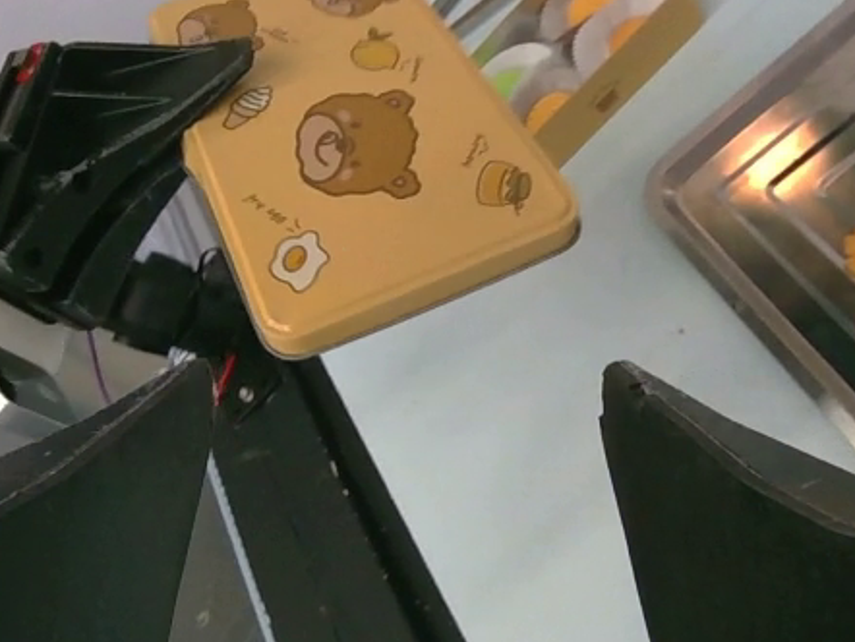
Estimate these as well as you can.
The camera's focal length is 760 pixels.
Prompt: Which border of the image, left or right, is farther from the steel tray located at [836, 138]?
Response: left

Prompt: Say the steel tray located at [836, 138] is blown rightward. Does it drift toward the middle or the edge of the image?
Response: the edge

